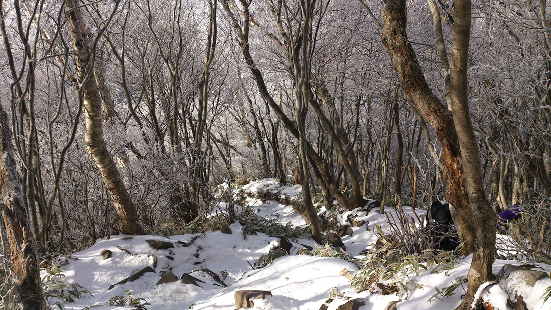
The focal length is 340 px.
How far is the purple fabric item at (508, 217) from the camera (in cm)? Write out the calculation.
Endpoints: (496, 226), (520, 210)
Physical span ≈ 29.8 cm
Span in the image = √((520 − 496)² + (226 − 210)²) = 29 px
Distance = focal length × physical span / span in the image = 340 × 29.8 / 29 = 349.4 cm
